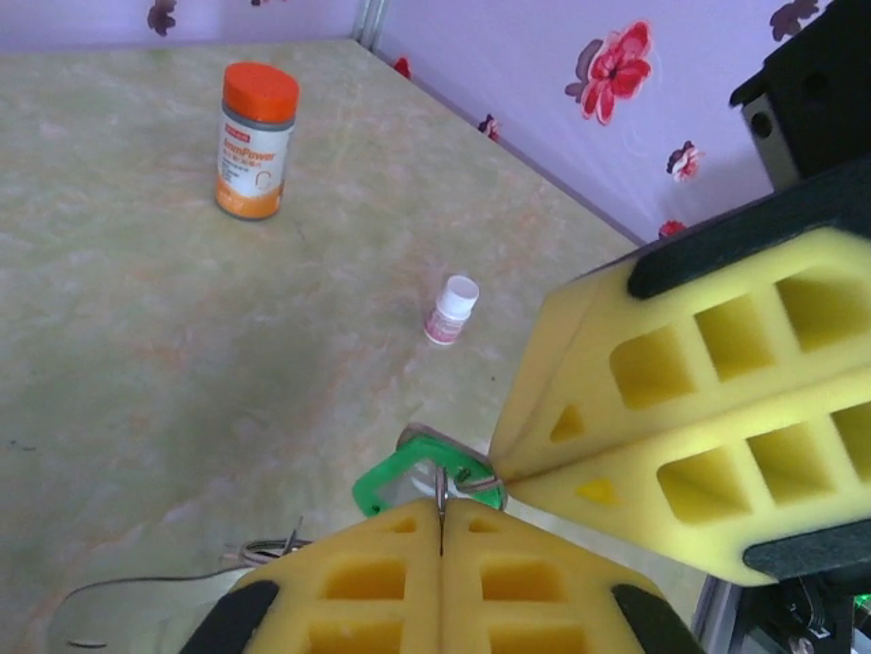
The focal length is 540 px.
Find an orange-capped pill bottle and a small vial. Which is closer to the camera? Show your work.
Orange-capped pill bottle: pixel (261, 96), depth: about 36.5 cm
Small vial: pixel (445, 320), depth: about 40.3 cm
Comparison: 36.5 < 40.3
Closer: orange-capped pill bottle
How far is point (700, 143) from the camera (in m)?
0.619
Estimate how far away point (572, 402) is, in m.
0.080
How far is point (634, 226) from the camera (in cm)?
70.3
